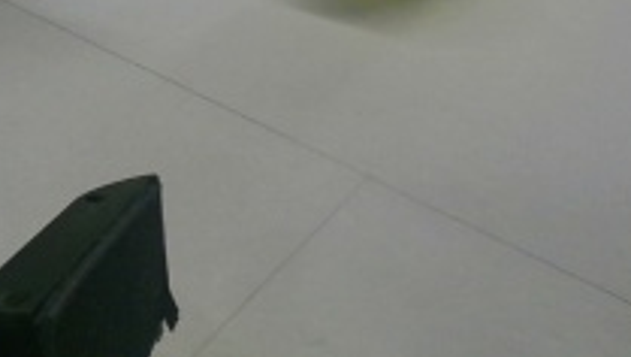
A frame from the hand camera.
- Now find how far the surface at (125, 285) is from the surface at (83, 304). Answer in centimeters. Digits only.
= 1.2
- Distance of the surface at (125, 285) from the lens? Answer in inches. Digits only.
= 3.4
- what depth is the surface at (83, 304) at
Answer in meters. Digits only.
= 0.073
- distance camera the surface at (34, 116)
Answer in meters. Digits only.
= 0.236
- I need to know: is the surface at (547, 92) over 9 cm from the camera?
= Yes
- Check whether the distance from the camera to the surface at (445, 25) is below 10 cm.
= No
